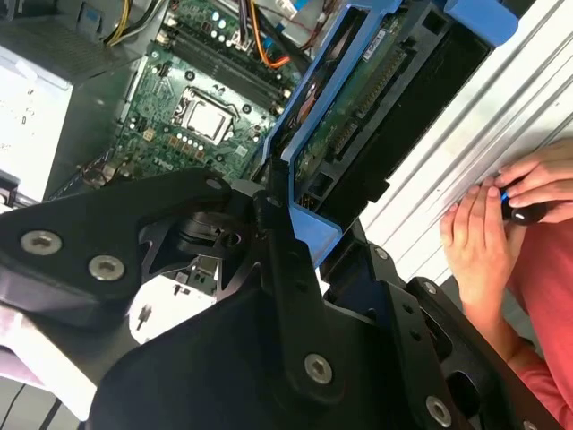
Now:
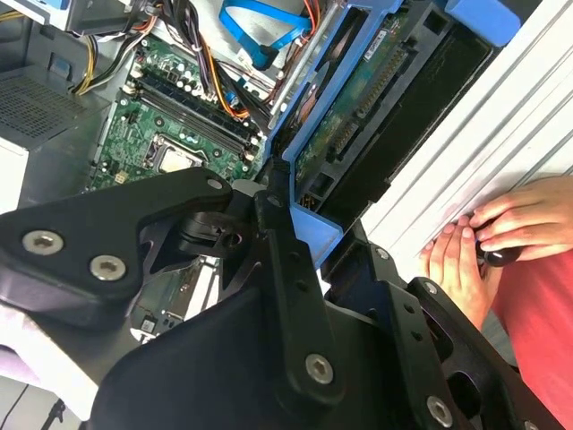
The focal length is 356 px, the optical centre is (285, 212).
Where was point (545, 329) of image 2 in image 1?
[564, 293]
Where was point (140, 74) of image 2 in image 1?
[174, 22]
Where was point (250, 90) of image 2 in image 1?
[288, 36]
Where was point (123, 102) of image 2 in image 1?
[154, 54]
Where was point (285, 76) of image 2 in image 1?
[325, 19]
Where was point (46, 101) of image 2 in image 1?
[80, 46]
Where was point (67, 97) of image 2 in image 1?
[99, 45]
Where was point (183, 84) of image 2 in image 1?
[216, 34]
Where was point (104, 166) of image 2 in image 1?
[132, 122]
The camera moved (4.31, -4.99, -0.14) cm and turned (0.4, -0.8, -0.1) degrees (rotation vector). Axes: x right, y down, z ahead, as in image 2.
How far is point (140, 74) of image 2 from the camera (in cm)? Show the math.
Same point in image 1: (174, 22)
Lens distortion: small
With the camera's turn undone = (174, 22) rotated by (-0.4, 0.8, 0.1) degrees = (180, 26)
Shift in y = 26 - 74 = -48 px
Pixels from centre = 26 - 212 = -186 px
Depth = (focal length * move down - pixels from centre * move ahead) / shift = (356 * (-4.99) - (-186) * (-0.14)) / (-48) = (-1776.44 - 26.04) / (-48) = -1802.48 / (-48) = 37.6 cm
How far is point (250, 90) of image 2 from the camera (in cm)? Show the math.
Same point in image 1: (288, 36)
Lens distortion: small
With the camera's turn undone = (288, 36) rotated by (-0.4, 0.8, 0.1) degrees = (293, 39)
Shift in y = 39 - 90 = -51 px
Pixels from centre = 39 - 212 = -173 px
Depth = (focal length * move down - pixels from centre * move ahead) / shift = (356 * (-4.99) - (-173) * (-0.14)) / (-51) = (-1776.44 - 24.22) / (-51) = -1800.66 / (-51) = 35.3 cm
